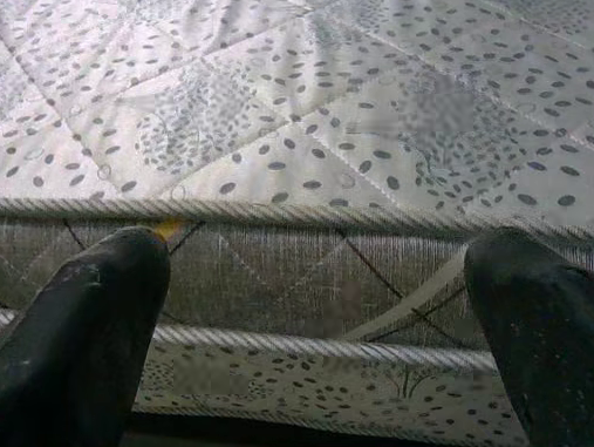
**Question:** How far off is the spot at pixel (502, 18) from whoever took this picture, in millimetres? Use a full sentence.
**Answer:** From the viewpoint of this photo, the spot at pixel (502, 18) is 335 millimetres away.

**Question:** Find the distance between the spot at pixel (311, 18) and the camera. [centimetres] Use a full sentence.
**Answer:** The camera sees the spot at pixel (311, 18) at a depth of 34.7 centimetres.

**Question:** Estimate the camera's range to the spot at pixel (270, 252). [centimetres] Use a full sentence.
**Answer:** The depth of the spot at pixel (270, 252) is 22.5 centimetres.

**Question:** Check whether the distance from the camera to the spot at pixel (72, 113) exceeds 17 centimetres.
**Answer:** yep

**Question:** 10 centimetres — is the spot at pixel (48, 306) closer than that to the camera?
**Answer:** yep

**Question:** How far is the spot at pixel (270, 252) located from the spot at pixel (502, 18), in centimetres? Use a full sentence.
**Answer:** Measured point to point, the spot at pixel (270, 252) and the spot at pixel (502, 18) are 24.7 centimetres apart.

